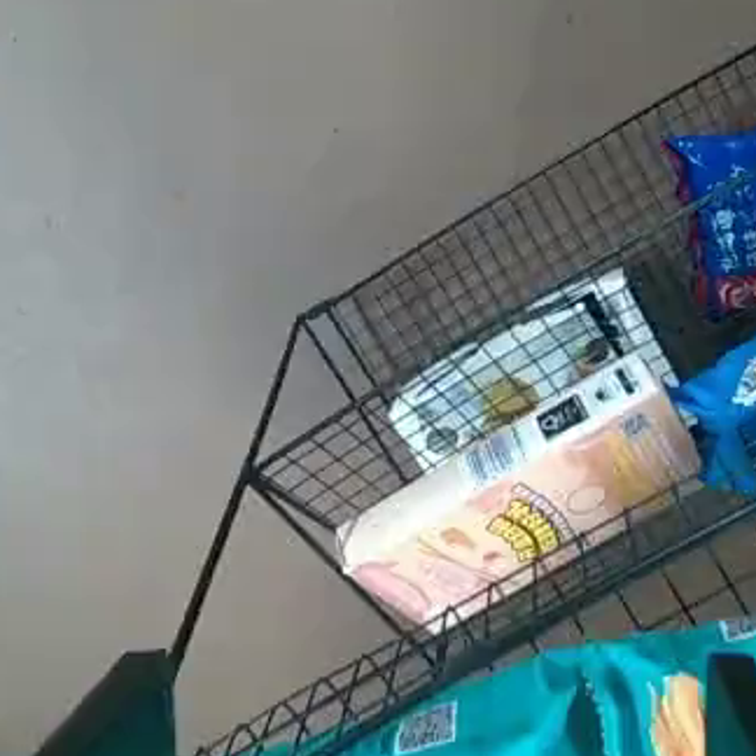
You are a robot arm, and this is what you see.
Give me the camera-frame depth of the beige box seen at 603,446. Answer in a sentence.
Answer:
Along the camera's viewing axis, the beige box seen at 603,446 is 376 millimetres out.
